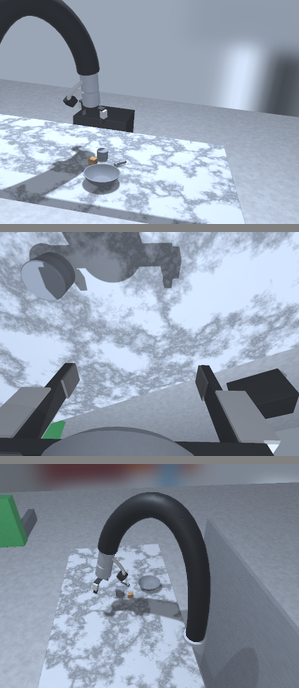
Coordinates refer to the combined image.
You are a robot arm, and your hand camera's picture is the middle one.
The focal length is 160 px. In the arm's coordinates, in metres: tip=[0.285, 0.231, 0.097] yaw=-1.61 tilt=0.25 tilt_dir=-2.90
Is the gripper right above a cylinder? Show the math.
Cylinder: pixel (48, 276)
Spot straight below the gripper: (137, 301)
Gap right in the image ≈ -0.081 m
Gap up in the image ≈ 0.044 m
Image right, in the arm's axes = (cos(yaw), sin(yaw)) = (cos(-1.61), sin(-1.61)) = (-0.039, -0.999)
Image up, in the arm's axes = (-sin(yaw), cos(yaw)) = (0.999, -0.039)
Move = gap right · image right + gap up · image up = -0.081 · (-0.039, -0.999) + 0.044 · (0.999, -0.039) = (0.047, 0.079) m
Goal = tip + move = (0.285, 0.231) + (0.047, 0.079) = (0.332, 0.310) m
Distance to move = √(0.047² + 0.079²) = 0.092 m
Lined up (within 0.02 m)? 0.092 ≥ 0.02, so no
